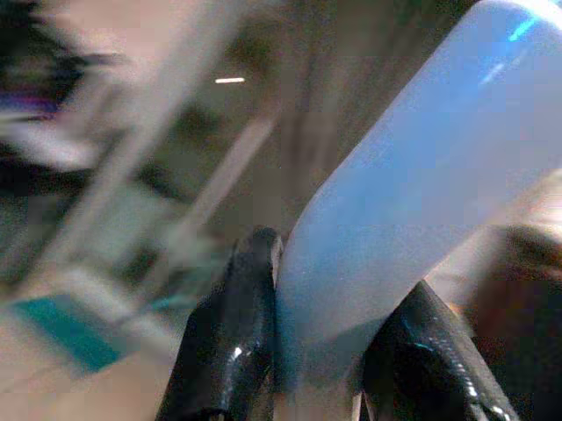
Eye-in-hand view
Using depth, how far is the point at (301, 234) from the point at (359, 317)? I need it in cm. Around 1.8 cm.
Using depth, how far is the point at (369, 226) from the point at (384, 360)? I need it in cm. Around 2.4 cm.
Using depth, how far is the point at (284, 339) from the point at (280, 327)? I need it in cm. Around 0.3 cm.
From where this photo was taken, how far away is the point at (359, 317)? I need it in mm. The depth is 62 mm.
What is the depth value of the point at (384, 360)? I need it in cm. It's roughly 6.1 cm from the lens.
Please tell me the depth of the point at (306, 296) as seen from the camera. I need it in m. 0.063 m or so.
